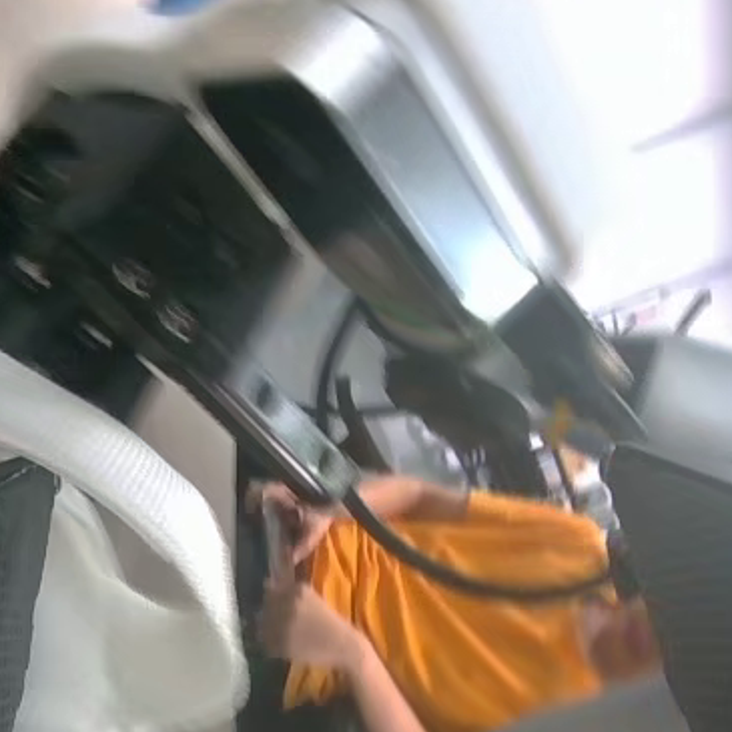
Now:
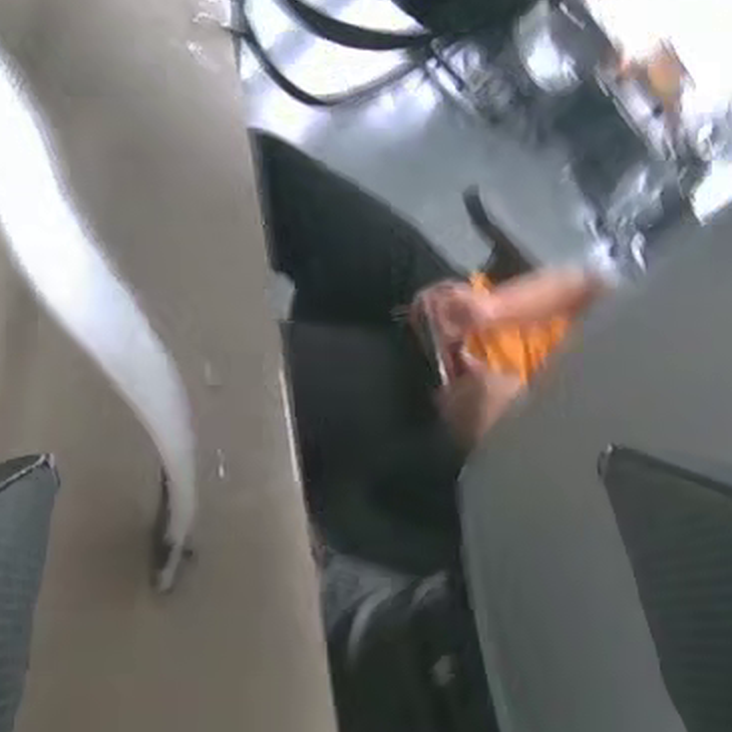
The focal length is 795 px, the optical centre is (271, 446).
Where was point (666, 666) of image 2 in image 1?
on the gripper
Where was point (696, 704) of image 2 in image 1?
on the gripper
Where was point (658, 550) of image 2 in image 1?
on the gripper
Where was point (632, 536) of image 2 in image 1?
on the gripper
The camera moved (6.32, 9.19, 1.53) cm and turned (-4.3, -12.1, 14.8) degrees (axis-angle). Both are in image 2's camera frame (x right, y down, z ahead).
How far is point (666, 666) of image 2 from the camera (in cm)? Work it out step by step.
In image 1: it moves with the camera, so can't triangulate
Depth by eye ≈ 9.1 cm
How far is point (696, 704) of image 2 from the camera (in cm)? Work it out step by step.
In image 1: it moves with the camera, so can't triangulate
Depth by eye ≈ 8.4 cm
